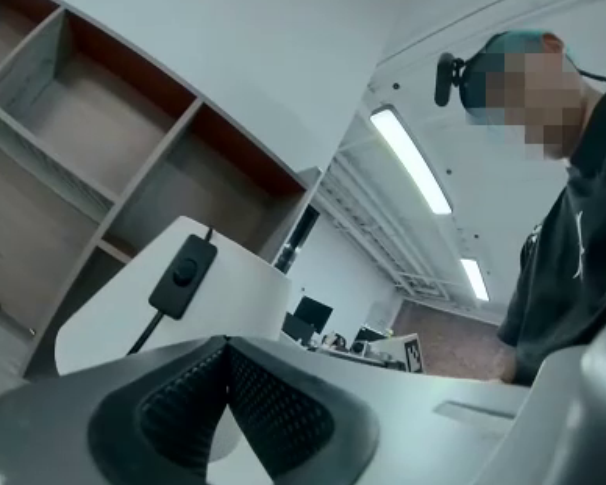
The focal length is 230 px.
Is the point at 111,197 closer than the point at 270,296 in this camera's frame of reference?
No

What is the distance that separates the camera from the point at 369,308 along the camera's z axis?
471.8cm

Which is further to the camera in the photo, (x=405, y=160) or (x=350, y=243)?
(x=350, y=243)

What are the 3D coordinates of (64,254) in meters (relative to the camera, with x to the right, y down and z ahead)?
(-0.423, 0.031, 0.287)

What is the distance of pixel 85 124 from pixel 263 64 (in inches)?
17.59

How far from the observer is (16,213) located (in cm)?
22.0

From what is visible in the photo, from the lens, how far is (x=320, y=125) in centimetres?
61.7

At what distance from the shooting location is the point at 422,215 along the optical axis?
293.7 cm

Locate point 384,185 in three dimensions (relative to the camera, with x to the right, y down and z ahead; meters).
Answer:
(0.979, -0.649, 2.805)

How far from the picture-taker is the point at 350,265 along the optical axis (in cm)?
434.1

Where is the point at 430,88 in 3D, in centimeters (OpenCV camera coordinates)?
(100.0, -107.8, 154.3)

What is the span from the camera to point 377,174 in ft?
8.844

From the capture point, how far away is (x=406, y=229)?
3367 mm

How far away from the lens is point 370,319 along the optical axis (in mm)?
4783

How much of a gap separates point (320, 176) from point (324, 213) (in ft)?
11.546

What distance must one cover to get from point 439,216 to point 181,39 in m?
2.915

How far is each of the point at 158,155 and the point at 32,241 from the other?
31.2cm

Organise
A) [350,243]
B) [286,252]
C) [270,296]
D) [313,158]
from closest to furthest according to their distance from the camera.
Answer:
[270,296]
[313,158]
[286,252]
[350,243]

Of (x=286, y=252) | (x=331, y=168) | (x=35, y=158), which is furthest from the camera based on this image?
(x=286, y=252)

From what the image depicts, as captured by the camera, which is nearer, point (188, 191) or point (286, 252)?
point (188, 191)

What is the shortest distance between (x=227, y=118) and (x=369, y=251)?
401.5 centimetres

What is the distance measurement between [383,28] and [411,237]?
3.011 m

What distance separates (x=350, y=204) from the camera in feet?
11.666
